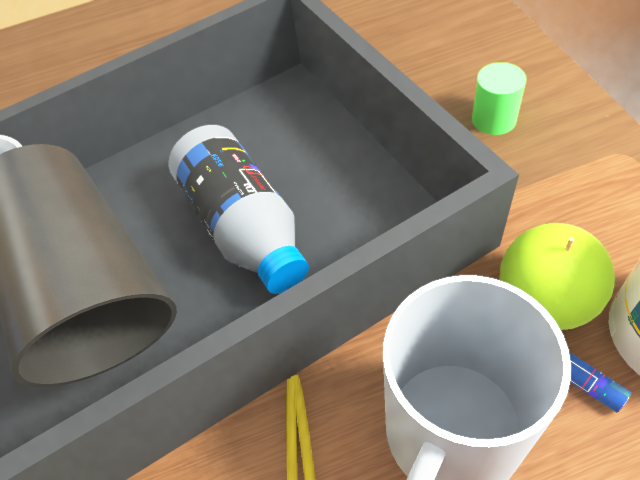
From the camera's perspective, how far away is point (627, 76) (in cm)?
179.2

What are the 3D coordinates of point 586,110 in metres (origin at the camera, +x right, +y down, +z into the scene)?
(0.210, -0.102, 0.462)

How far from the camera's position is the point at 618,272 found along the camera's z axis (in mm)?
380

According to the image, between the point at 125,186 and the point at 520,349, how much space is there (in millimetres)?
321

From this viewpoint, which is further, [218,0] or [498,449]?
[218,0]

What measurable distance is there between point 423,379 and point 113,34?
1.508 ft

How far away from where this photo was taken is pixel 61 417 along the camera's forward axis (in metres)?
0.36

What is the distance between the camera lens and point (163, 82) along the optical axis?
462 millimetres

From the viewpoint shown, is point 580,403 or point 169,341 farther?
point 169,341

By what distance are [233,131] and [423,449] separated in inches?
12.62

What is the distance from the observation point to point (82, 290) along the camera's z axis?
0.880 feet

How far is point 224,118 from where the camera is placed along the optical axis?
1.624ft

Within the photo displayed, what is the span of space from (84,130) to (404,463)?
33.8cm

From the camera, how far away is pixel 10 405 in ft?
1.21

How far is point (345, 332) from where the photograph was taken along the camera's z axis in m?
0.36

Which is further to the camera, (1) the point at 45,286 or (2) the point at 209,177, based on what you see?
(2) the point at 209,177

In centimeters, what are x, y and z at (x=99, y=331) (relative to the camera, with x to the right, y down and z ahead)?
(-12.7, 5.3, 33.7)
